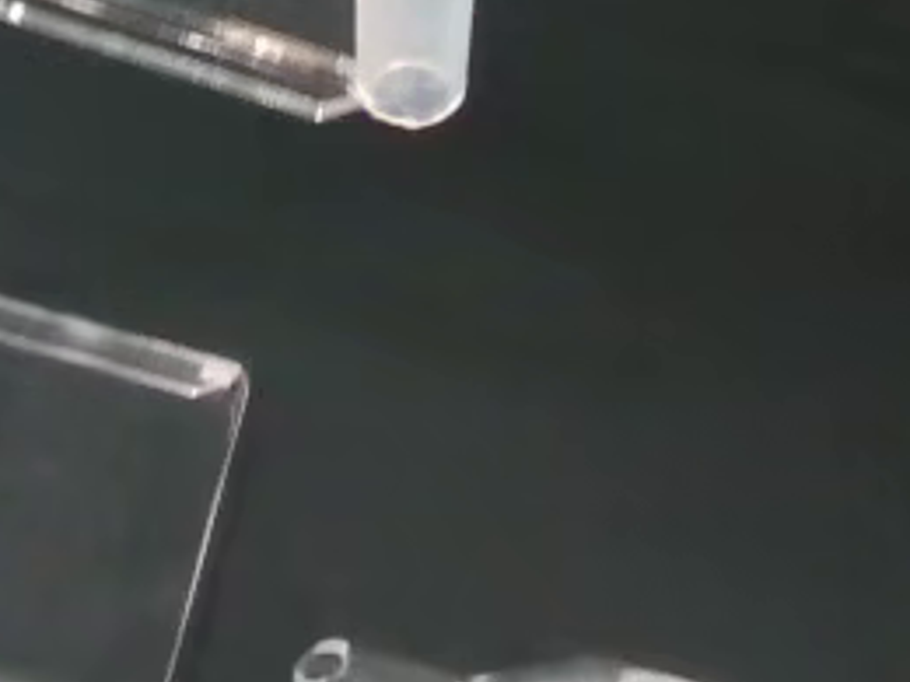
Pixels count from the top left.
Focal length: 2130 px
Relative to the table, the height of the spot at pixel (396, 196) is 0 millimetres.
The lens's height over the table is 407 millimetres.
